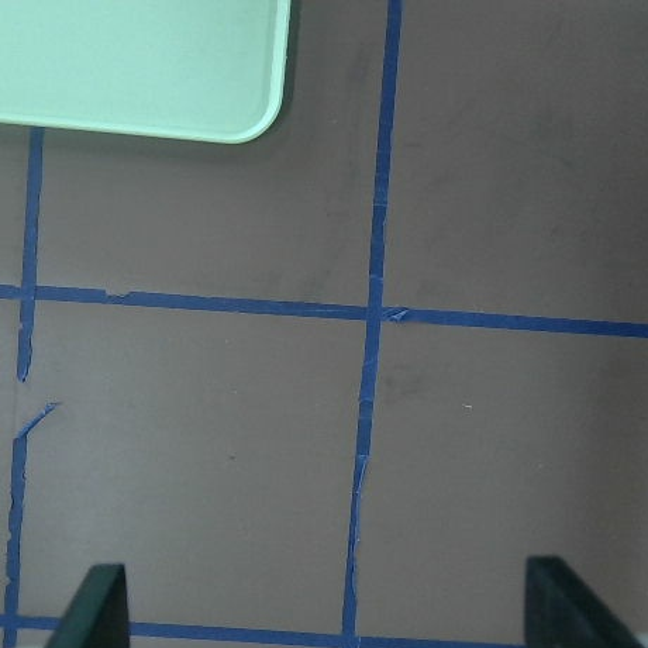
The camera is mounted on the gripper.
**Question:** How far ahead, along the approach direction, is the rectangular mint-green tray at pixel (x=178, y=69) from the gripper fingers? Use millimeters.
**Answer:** Roughly 313 millimetres ahead of the tips.

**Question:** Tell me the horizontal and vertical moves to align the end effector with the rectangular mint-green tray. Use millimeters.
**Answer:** Move the gripper 80 millimetres left and 213 millimetres up.

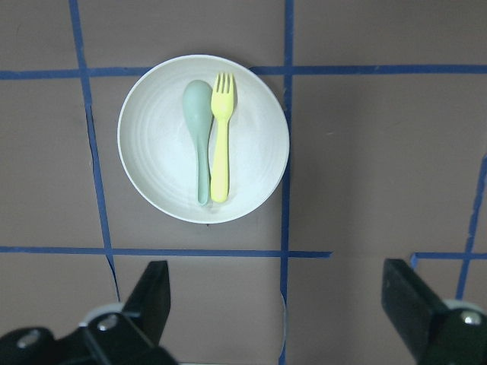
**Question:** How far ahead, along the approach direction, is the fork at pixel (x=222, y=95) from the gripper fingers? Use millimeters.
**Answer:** Roughly 262 millimetres ahead of the tips.

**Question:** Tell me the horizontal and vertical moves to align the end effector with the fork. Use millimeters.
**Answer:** Move the gripper 48 millimetres left and 83 millimetres up.

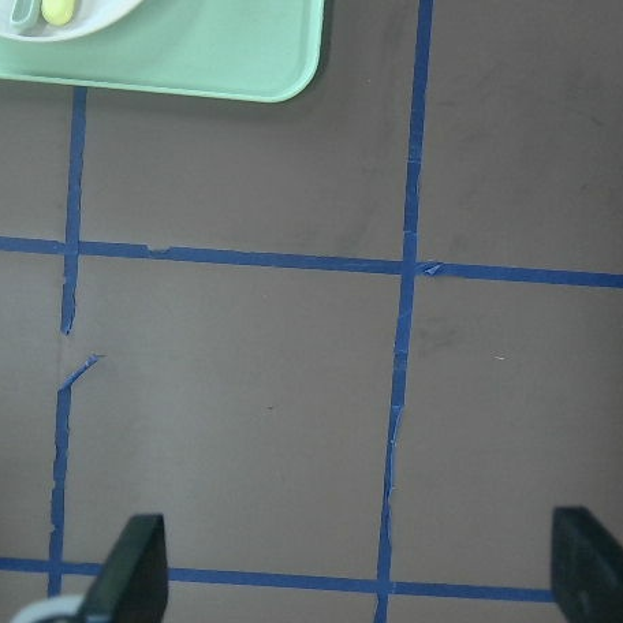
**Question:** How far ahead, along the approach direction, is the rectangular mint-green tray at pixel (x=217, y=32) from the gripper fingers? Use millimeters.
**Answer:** Roughly 312 millimetres ahead of the tips.

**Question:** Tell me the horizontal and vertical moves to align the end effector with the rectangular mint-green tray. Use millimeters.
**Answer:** Move the gripper 78 millimetres left and 214 millimetres up.

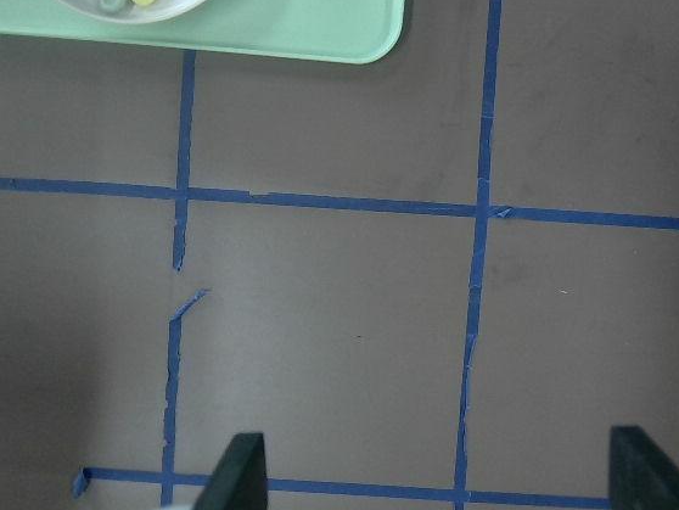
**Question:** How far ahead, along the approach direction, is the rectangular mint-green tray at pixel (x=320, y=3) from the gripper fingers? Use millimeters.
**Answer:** Roughly 311 millimetres ahead of the tips.

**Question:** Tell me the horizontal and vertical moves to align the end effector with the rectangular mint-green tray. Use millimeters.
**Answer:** Move the gripper 71 millimetres left and 214 millimetres up.

